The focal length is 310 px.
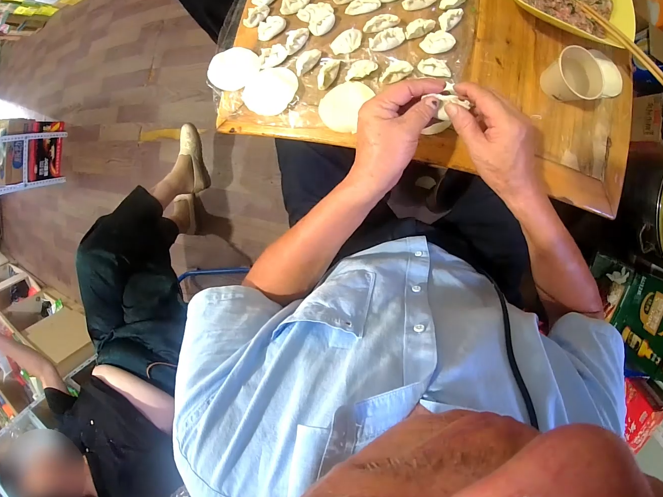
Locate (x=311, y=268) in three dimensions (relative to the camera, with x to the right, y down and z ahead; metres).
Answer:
(-0.024, 0.025, 0.383)

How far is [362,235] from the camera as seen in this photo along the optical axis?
50.5cm

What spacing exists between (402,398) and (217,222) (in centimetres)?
119.8

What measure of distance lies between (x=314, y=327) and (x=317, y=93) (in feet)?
1.05

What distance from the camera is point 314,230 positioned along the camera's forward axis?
0.34m

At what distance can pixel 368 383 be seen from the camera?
0.21m

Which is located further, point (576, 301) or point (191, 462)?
point (576, 301)

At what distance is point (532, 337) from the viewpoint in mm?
245

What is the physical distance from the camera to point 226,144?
3.705 feet

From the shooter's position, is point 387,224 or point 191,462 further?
point 387,224

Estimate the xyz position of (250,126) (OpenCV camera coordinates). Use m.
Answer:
(-0.125, -0.184, 0.432)

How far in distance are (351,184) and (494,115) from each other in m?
0.16

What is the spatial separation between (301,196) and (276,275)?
0.20 meters

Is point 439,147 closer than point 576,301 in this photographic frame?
No

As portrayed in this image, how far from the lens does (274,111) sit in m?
0.41

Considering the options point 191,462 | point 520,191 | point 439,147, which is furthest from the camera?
point 439,147

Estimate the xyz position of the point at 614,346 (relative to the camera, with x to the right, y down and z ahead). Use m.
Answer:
(0.343, 0.120, 0.242)

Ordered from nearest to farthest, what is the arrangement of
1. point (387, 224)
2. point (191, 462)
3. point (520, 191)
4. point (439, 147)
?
point (191, 462) → point (520, 191) → point (439, 147) → point (387, 224)

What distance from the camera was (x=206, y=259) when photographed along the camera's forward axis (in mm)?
1302

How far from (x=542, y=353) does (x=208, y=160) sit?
1.29 meters

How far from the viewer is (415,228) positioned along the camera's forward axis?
19.60 inches

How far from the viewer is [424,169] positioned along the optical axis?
3.323 feet

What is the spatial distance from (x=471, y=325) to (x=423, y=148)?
246 millimetres
